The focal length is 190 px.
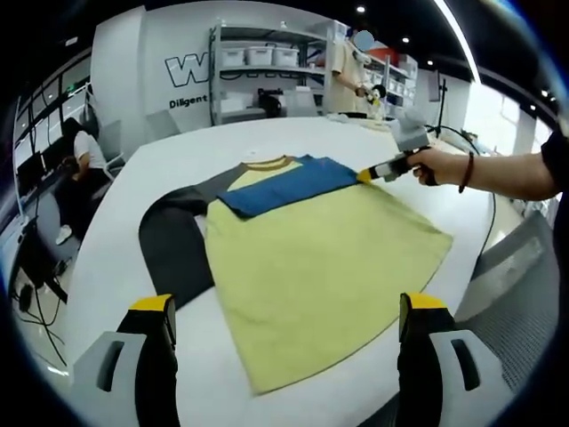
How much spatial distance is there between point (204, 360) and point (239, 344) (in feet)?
0.132

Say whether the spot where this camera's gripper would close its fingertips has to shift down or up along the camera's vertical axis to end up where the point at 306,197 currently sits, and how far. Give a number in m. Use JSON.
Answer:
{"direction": "up", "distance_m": 0.080}

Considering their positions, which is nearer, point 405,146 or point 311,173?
point 405,146

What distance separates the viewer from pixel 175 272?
20.0 cm

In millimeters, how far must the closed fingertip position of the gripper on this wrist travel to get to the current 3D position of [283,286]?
79

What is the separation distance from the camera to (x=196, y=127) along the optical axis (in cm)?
215.5

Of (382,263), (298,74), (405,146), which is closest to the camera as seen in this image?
(382,263)

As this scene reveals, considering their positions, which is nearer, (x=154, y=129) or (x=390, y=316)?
(x=390, y=316)

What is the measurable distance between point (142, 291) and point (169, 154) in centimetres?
57.7

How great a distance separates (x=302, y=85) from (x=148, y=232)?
124.30 inches

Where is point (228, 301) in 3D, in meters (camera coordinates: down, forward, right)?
(0.093, 0.178, -0.064)

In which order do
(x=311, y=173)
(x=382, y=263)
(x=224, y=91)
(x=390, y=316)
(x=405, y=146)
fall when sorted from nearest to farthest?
1. (x=390, y=316)
2. (x=382, y=263)
3. (x=405, y=146)
4. (x=311, y=173)
5. (x=224, y=91)

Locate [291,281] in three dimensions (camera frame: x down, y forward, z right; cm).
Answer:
(7.7, 20.3, 0.3)

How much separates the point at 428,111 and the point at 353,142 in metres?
4.567

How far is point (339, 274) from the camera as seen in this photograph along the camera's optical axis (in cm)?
21.1

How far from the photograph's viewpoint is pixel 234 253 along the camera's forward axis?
230mm

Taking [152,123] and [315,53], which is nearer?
[152,123]

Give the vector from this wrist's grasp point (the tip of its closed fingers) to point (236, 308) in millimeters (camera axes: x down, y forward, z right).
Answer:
(48, 48, -52)

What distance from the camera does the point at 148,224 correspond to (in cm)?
25.7

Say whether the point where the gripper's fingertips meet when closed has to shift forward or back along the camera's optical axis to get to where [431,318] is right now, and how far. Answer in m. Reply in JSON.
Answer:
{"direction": "back", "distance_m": 0.063}

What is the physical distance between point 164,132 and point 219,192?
1742 mm

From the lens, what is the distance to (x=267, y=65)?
1663 mm

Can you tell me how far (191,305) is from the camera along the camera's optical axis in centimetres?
17.0

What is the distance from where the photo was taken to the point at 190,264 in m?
0.213

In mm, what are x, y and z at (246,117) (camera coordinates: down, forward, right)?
(-1201, 2123, -529)

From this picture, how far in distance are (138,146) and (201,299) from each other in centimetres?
213.0

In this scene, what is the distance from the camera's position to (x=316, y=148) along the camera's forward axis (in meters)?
0.595
